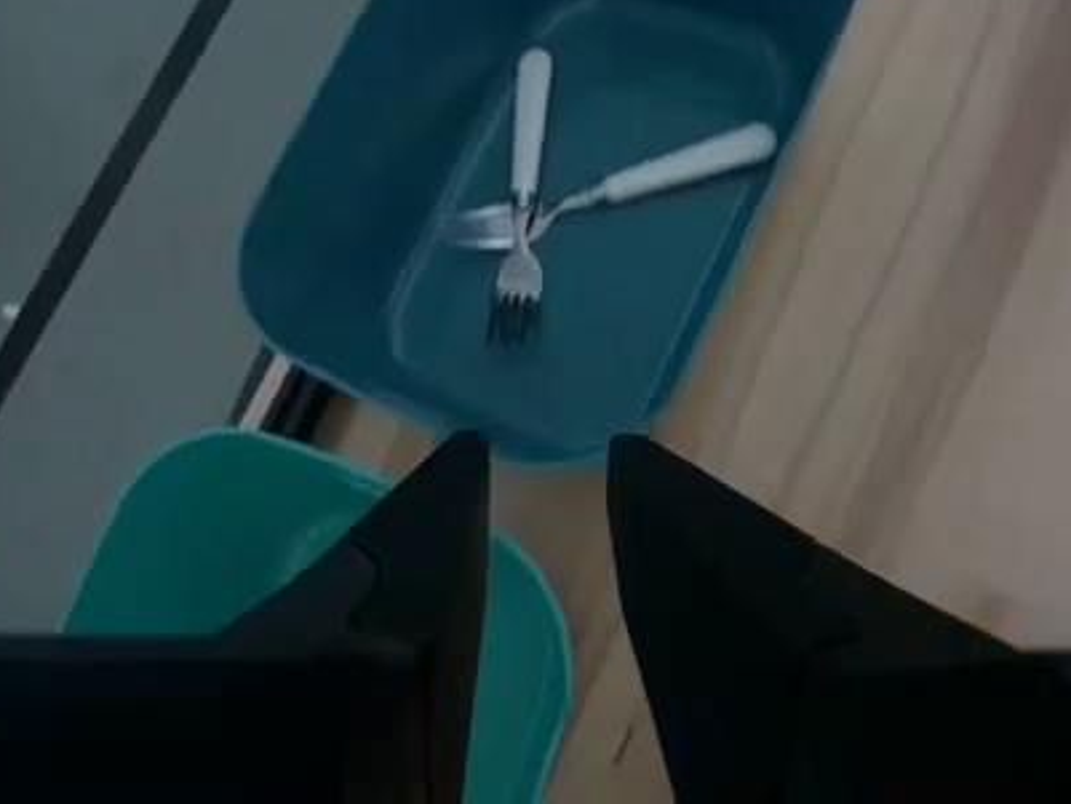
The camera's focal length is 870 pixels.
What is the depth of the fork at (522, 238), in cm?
47.3
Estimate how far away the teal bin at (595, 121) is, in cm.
40.4
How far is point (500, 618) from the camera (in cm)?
39.3
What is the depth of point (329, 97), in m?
0.365
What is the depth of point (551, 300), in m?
0.433
